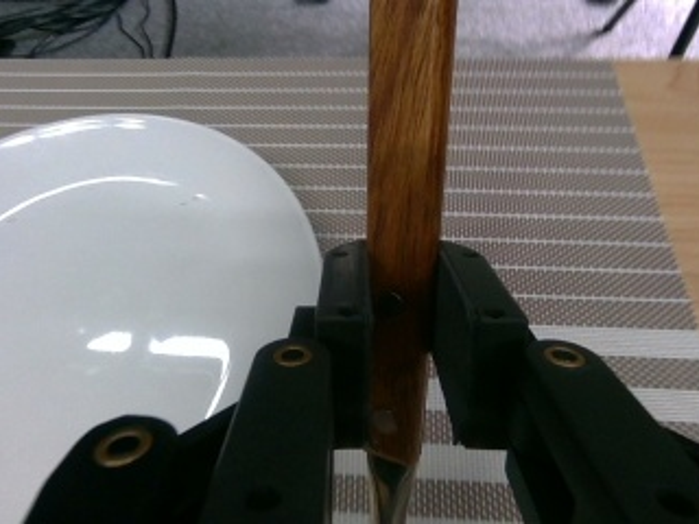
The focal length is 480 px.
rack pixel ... not in frame
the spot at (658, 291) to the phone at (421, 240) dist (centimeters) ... can't see any phone
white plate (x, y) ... (86, 328)
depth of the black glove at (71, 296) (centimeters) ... not in frame
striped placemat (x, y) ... (547, 162)
